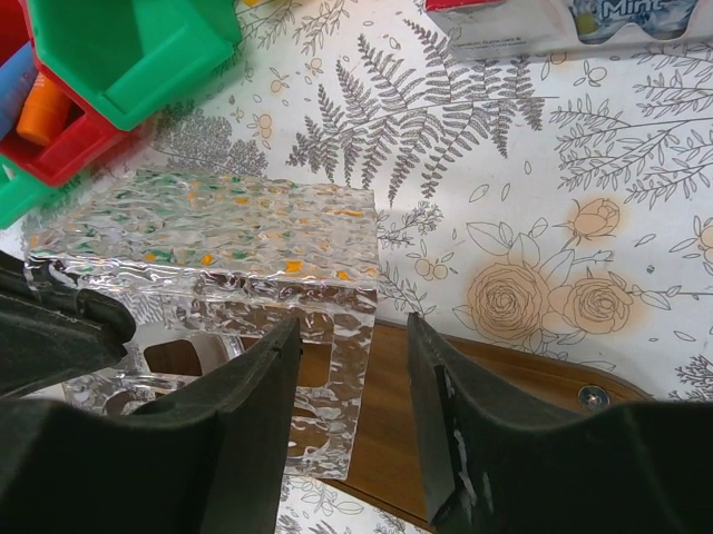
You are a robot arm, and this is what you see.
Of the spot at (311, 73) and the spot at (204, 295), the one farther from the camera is the spot at (311, 73).
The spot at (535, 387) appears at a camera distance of 0.19 m.
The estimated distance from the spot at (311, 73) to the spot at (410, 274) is 0.14 m.
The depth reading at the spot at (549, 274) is 0.21 m.
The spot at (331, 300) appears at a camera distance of 0.13 m.
